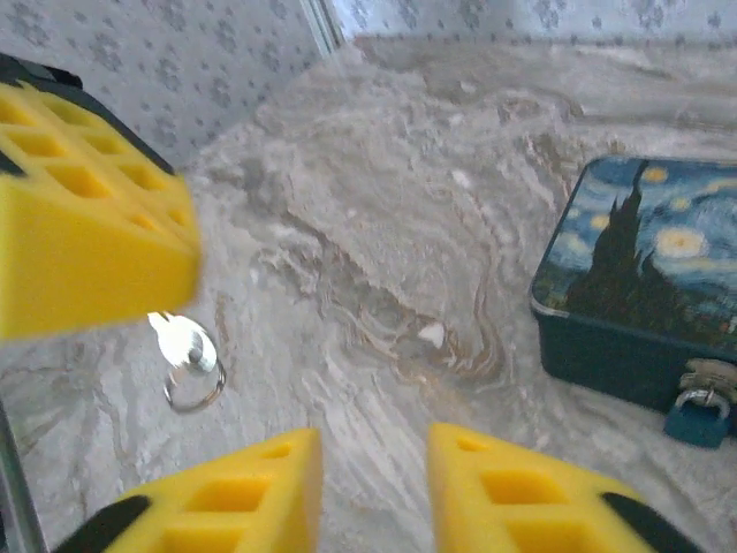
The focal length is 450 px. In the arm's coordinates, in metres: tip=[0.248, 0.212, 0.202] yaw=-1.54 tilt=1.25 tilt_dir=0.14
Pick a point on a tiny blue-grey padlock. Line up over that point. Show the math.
Tiny blue-grey padlock: at (697, 417)
Going straight down, the gripper lands: below the image
Error right in the image ≈ 0.116 m
Error up in the image ≈ 0.064 m
Image right, in the arm's axes = (cos(yaw), sin(yaw)) = (cos(-1.54), sin(-1.54)) = (0.031, -1.000)
Image up, in the arm's axes = (-sin(yaw), cos(yaw)) = (1.000, 0.031)
Move = error right × image right + error up × image up = 0.116 × (0.031, -1.000) + 0.064 × (1.000, 0.031) = (0.068, -0.114) m
New position = tip + move = (0.248, 0.212) + (0.068, -0.114) = (0.316, 0.098) m
Distance to move = √(0.068² + (-0.114)²) = 0.133 m
Lined up to begin with (within 0.02 m)? 0.133 ≥ 0.02, so no
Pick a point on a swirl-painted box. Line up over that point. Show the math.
Swirl-painted box: at (656, 260)
Going straight down, the gripper lands: below the image
Error right in the image ≈ 0.118 m
Error up in the image ≈ 0.124 m
Image right, in the arm's axes = (cos(yaw), sin(yaw)) = (cos(-1.54), sin(-1.54)) = (0.031, -1.000)
Image up, in the arm's axes = (-sin(yaw), cos(yaw)) = (1.000, 0.031)
Move = error right × image right + error up × image up = 0.118 × (0.031, -1.000) + 0.124 × (1.000, 0.031) = (0.128, -0.114) m
New position = tip + move = (0.248, 0.212) + (0.128, -0.114) = (0.376, 0.098) m
Distance to move = √(0.128² + (-0.114)²) = 0.171 m
Lined up to begin with (within 0.02 m)? 0.171 ≥ 0.02, so no
